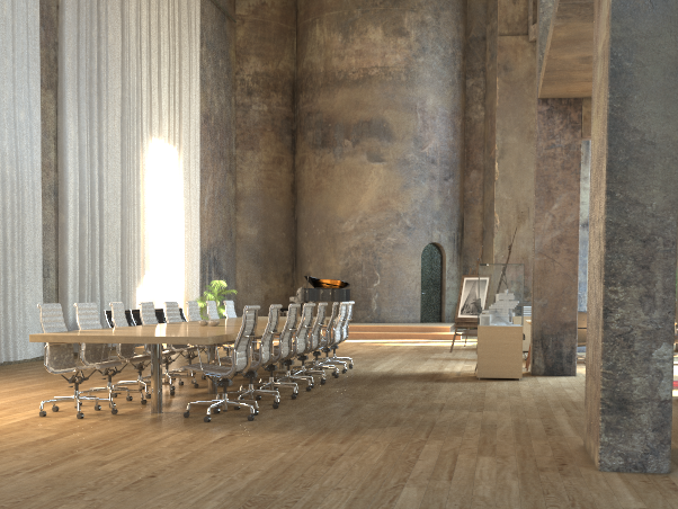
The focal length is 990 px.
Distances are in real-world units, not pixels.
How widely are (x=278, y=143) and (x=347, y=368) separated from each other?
15541 mm

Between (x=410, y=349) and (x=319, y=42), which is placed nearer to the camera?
(x=410, y=349)

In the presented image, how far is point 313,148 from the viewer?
94.8ft

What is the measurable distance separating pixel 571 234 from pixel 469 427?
6180 millimetres

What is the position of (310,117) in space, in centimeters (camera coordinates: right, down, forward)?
(-82, -389, 2907)

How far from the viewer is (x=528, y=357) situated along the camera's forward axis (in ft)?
48.4

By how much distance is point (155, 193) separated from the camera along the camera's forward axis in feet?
70.9

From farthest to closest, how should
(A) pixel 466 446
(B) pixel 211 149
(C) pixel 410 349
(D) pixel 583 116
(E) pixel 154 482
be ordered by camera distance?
(B) pixel 211 149
(C) pixel 410 349
(D) pixel 583 116
(A) pixel 466 446
(E) pixel 154 482

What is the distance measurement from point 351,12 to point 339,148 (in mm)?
3688

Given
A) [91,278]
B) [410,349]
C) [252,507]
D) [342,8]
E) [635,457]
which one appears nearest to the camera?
[252,507]

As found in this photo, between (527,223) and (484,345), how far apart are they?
820 cm

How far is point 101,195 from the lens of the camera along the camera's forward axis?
18.6 meters

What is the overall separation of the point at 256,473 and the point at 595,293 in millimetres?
2624

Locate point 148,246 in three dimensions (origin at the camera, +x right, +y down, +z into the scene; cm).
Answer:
(-402, -16, 2099)

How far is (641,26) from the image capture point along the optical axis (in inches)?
250

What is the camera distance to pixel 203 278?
2551cm

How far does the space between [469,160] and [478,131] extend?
0.88 meters

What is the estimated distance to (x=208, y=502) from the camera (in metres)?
5.21

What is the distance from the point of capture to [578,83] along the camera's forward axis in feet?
42.8

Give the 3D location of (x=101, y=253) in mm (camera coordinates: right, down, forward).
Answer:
(-4410, 3, 18529)

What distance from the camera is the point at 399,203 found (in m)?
27.9

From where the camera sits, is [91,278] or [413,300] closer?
[91,278]

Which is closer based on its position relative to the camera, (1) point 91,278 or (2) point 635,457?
(2) point 635,457
